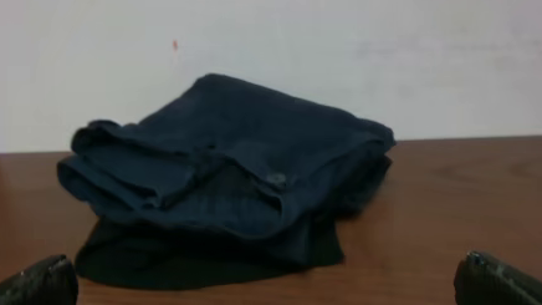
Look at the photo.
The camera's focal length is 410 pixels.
What distance separates the spot at pixel x=249, y=288 from the camera?

37.5 cm.

What distance separates the spot at pixel x=8, y=257 from the camera?

43.4 cm.

What distance separates the spot at pixel x=364, y=255 from the camera?

40.3 cm.

What distance separates the bare white wall at x=464, y=6 from the camera?

54.1 cm.

What distance separates the spot at pixel x=108, y=81 from the camera?

62.1 cm.

What distance separates the spot at pixel x=175, y=34 from the camera?

58.3 cm.

